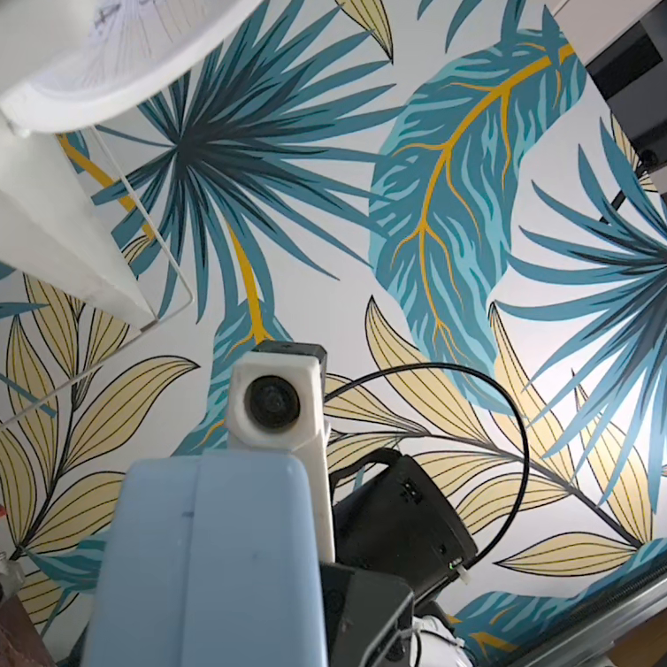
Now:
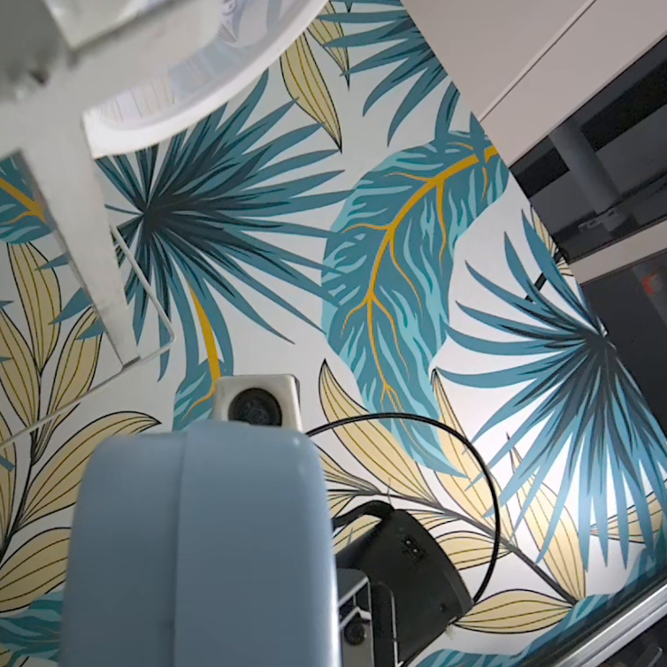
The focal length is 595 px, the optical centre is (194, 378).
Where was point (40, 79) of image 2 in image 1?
out of view
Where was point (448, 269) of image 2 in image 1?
[511, 190]
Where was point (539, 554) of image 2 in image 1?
[602, 496]
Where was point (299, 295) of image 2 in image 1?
[344, 228]
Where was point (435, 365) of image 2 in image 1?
[494, 298]
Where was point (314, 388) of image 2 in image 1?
[360, 329]
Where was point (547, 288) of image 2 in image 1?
[625, 207]
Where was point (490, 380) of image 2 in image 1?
[556, 313]
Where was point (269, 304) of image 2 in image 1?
[312, 238]
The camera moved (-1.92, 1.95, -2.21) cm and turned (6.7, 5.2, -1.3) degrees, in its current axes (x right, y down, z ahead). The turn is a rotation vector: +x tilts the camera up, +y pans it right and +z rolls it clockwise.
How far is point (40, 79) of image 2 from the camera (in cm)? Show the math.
Match in image 1: out of view, so can't triangulate
Depth by eye ≈ 7.3 cm
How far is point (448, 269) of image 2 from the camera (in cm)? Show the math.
Match in image 1: (511, 190)
Lens distortion: small, but non-square pixels can throw off triangulation
Depth by eye ≈ 82.9 cm
